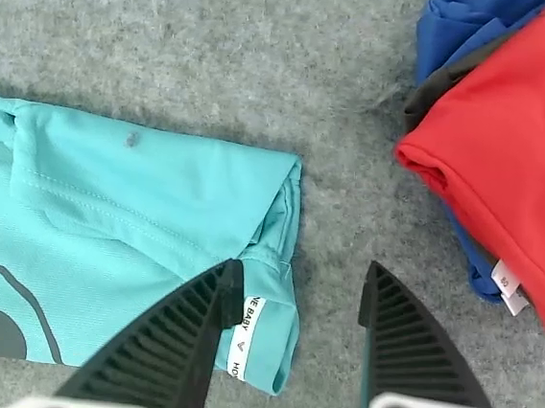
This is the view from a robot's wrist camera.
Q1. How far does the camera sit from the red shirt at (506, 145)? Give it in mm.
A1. It's 171 mm away.

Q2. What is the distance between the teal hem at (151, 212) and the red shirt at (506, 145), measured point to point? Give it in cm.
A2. ~16.6 cm

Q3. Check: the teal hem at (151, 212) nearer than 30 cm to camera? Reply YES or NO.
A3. YES

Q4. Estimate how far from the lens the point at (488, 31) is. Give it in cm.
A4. Close to 20.4 cm.

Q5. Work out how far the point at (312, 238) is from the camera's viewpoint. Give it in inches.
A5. 9.5 in.

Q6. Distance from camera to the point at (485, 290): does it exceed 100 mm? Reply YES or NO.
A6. YES

